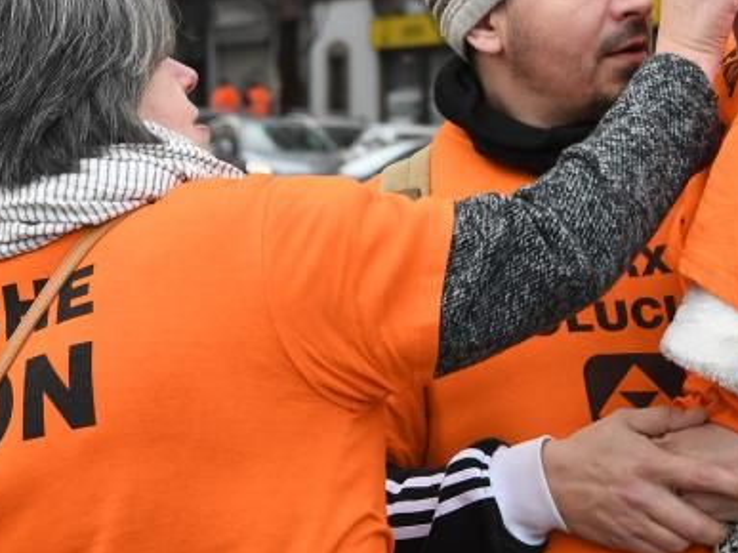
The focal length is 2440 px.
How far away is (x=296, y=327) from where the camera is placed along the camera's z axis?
7.62 feet

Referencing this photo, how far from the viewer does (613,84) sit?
280cm

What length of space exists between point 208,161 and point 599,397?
0.51 m

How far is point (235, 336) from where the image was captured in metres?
2.32

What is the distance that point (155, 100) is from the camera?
2.52 m

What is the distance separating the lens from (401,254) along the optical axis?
2345mm

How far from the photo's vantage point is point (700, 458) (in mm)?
2538

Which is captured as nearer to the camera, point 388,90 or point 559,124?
point 559,124

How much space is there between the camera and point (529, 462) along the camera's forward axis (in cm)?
259

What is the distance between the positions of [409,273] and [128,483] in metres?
0.33

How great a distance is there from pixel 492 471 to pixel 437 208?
0.35m

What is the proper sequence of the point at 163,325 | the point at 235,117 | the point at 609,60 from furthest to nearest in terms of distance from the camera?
the point at 235,117 → the point at 609,60 → the point at 163,325

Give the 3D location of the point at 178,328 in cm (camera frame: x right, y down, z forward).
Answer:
(-18, 5, 232)

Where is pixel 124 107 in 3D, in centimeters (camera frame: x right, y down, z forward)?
(-24, -17, 247)

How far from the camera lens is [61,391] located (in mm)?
2347

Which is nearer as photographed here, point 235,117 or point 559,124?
point 559,124

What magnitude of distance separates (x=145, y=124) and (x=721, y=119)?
63 centimetres

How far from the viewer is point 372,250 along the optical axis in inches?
92.2

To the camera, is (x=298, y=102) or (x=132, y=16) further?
(x=298, y=102)

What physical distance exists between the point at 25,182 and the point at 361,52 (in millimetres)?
50909

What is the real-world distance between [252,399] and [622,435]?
0.44 meters

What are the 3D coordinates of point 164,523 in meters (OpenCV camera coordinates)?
(-0.19, 0.23, 2.34)

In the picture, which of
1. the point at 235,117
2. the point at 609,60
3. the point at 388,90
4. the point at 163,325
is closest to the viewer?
the point at 163,325
